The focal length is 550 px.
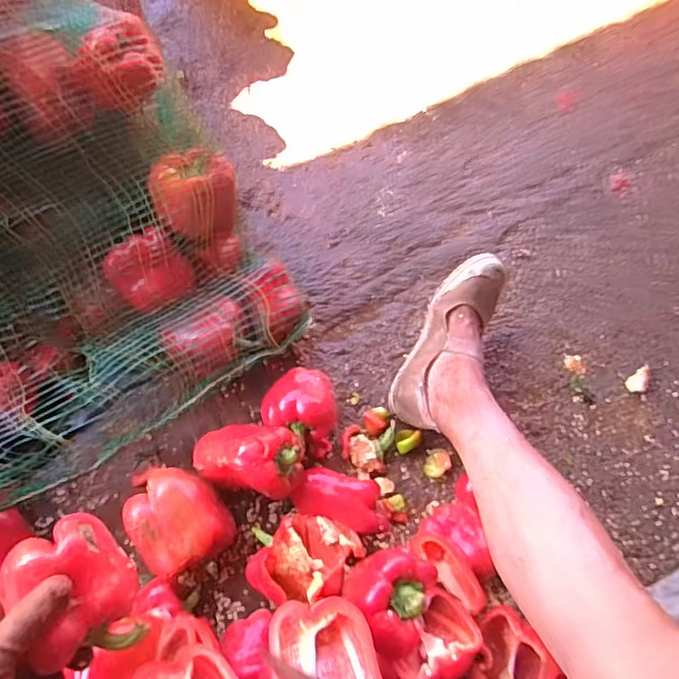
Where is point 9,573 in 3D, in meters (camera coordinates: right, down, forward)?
(-0.226, 0.160, 0.358)

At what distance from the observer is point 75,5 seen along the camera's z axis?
21.27 inches

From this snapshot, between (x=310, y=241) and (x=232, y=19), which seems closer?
(x=310, y=241)

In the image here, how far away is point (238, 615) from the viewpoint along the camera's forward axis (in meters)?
0.583

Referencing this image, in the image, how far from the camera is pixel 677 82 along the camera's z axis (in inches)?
42.08

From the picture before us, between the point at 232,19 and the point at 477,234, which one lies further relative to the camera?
the point at 232,19

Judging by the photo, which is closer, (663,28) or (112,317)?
(112,317)

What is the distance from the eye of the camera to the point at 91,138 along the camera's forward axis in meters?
0.550

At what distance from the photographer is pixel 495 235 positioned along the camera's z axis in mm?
890

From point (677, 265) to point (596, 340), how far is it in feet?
0.673

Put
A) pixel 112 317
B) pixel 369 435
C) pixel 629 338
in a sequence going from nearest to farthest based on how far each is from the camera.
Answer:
pixel 112 317 → pixel 369 435 → pixel 629 338

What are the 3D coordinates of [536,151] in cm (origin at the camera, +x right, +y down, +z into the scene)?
(32.8, -31.3, 96.1)

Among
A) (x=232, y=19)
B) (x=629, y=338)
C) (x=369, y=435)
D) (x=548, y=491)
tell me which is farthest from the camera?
(x=232, y=19)

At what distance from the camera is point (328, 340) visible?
2.534ft

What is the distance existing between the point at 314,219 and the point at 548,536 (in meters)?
0.560

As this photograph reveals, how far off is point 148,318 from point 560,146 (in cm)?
74.8

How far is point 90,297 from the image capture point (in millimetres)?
581

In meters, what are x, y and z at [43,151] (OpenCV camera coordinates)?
(-0.291, -0.184, 0.532)

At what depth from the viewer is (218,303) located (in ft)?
2.087

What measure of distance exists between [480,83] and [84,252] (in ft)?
2.550

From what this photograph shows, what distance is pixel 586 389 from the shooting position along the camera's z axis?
77.9cm

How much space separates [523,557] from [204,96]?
86.1 centimetres

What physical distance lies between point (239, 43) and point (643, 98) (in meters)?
0.735
